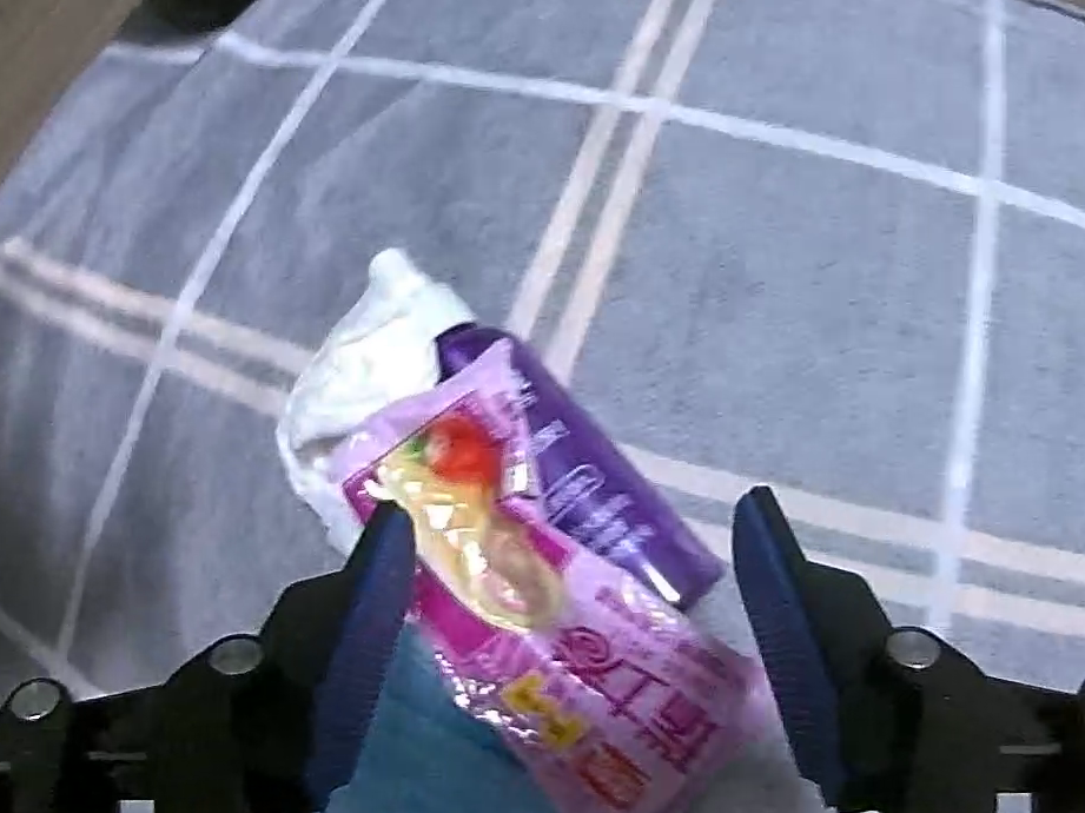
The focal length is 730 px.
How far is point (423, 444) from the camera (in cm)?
15.2
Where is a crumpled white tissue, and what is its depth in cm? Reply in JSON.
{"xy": [371, 369], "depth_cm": 17.4}
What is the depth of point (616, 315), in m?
0.21
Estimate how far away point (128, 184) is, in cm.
24.2
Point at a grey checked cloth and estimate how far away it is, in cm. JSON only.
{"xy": [813, 263], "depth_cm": 20.7}
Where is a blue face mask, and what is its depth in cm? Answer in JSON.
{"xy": [448, 805], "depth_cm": 13.2}
